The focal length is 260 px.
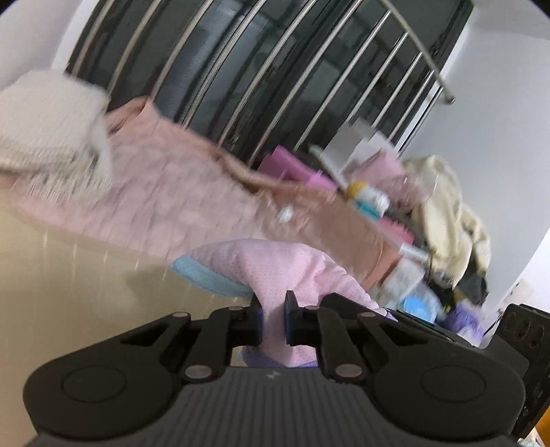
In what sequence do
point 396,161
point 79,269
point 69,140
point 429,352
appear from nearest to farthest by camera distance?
1. point 429,352
2. point 79,269
3. point 69,140
4. point 396,161

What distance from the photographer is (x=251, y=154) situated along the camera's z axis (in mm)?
868

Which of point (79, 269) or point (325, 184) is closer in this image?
point (79, 269)

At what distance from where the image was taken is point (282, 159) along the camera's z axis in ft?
2.634

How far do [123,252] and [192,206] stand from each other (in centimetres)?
19.8

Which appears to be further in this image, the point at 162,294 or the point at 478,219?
the point at 478,219

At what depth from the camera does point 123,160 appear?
0.460m

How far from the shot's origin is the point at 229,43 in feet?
1.913

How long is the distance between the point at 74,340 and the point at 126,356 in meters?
0.179

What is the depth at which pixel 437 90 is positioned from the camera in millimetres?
977

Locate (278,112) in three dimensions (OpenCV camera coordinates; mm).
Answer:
(14, -402, 788)

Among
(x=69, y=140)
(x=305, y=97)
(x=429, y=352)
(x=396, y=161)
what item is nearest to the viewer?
(x=429, y=352)

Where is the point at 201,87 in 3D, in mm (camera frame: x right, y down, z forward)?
(-214, -429, 644)

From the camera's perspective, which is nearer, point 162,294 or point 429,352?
point 429,352

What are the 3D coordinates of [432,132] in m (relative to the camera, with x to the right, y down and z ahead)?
(0.789, -0.507, 1.043)

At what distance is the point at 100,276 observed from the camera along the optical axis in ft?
0.781

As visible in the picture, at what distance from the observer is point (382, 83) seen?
86.6cm

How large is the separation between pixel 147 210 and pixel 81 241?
0.134m

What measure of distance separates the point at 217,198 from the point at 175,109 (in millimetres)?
373

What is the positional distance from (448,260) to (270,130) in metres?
0.715

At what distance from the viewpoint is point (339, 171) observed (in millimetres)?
810

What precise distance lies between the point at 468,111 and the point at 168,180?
1.362 meters

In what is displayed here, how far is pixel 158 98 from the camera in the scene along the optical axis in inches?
25.16
